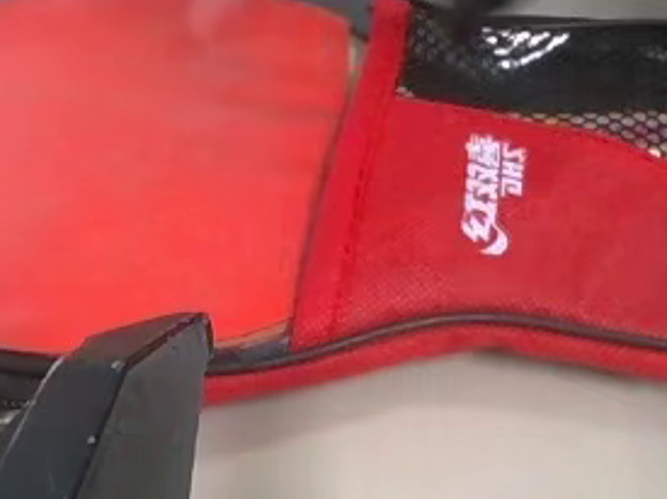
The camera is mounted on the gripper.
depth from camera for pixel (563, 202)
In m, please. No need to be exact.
Approximately 0.24 m.

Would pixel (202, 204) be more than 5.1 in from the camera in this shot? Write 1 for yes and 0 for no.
1

